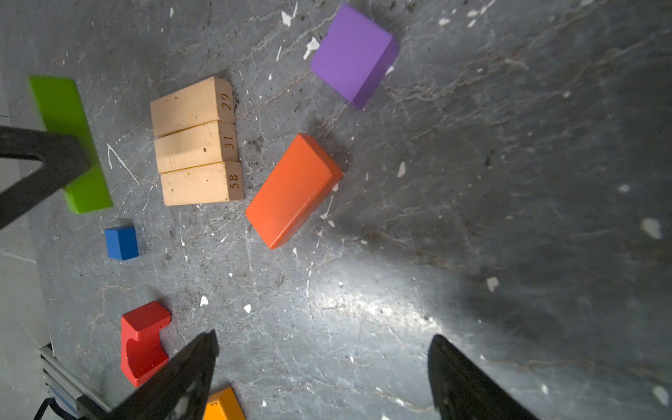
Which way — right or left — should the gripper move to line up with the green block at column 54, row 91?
Left
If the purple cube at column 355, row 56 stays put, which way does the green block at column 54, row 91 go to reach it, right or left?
Right
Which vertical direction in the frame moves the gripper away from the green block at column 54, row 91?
Down
